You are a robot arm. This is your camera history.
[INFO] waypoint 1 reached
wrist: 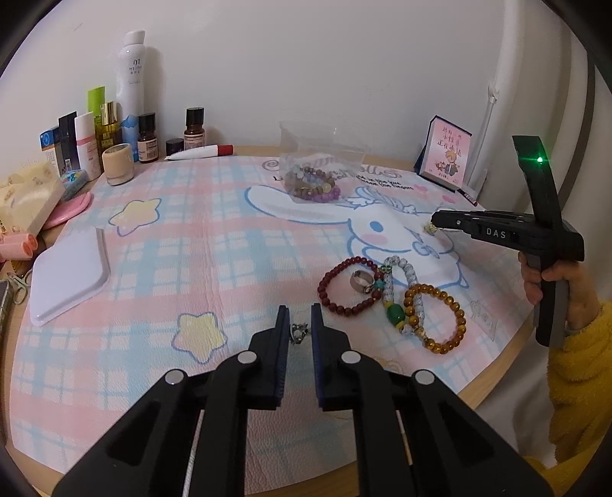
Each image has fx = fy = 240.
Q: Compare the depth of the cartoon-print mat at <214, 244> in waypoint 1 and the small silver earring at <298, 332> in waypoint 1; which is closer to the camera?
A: The small silver earring is in front.
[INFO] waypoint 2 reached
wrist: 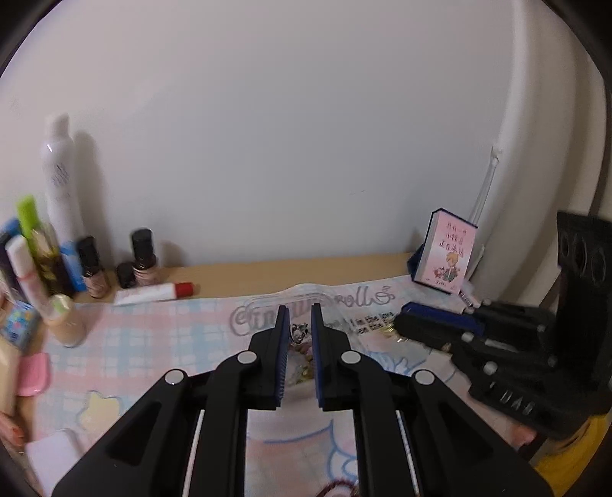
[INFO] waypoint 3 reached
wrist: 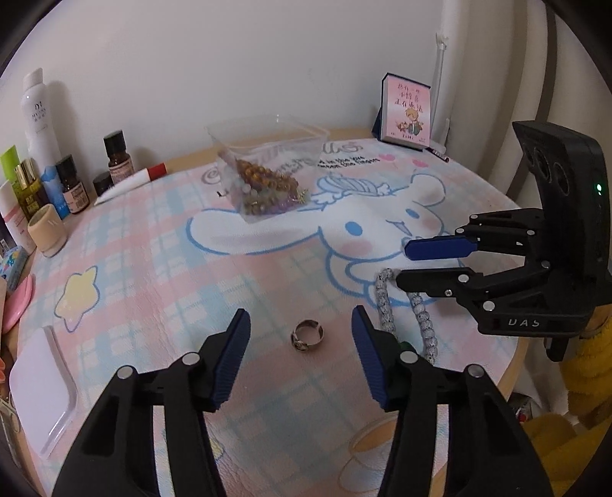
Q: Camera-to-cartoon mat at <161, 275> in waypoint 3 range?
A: Maybe 6.2 in.
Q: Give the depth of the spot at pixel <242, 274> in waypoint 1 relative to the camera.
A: Close to 6.6 in.
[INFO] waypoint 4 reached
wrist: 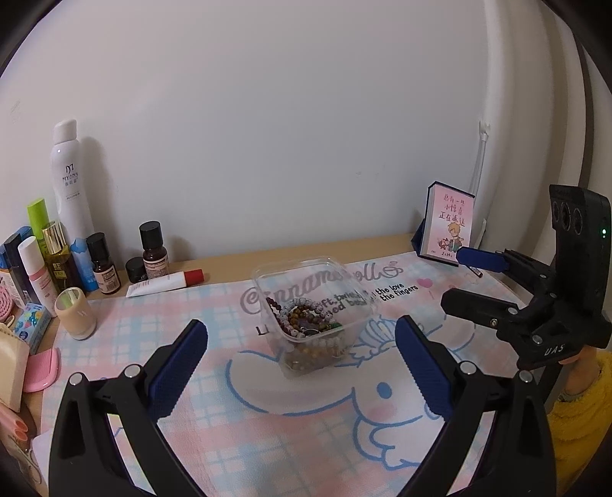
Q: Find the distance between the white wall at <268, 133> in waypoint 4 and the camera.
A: It's 12.5 in away.
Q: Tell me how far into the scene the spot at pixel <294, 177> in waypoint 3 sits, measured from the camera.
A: The camera is 8.2 in from the spot at pixel <294, 177> in waypoint 3.
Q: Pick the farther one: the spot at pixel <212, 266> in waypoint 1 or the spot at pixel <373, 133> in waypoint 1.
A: The spot at pixel <373, 133> in waypoint 1, I'd say.
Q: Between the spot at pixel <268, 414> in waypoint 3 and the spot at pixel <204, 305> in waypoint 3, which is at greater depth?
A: the spot at pixel <204, 305> in waypoint 3
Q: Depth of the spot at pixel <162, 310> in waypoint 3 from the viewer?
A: Estimated at 5.4 in.
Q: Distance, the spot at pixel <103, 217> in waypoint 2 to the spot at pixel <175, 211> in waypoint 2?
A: Roughly 4.6 in in a straight line.
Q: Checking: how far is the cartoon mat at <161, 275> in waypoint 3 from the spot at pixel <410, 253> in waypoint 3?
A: Roughly 7.8 in.
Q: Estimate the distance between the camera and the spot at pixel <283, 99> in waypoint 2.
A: About 10.5 in.
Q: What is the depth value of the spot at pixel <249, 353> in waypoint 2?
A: 3.1 in, roughly.
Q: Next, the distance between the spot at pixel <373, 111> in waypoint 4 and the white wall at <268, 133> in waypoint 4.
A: Straight line: 8.3 in.
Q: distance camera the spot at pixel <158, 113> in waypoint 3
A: Around 10.5 in.
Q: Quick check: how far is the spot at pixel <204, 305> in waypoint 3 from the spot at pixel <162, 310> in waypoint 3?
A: Best guess: 1.2 in.
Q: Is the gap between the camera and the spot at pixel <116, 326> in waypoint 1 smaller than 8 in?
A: yes
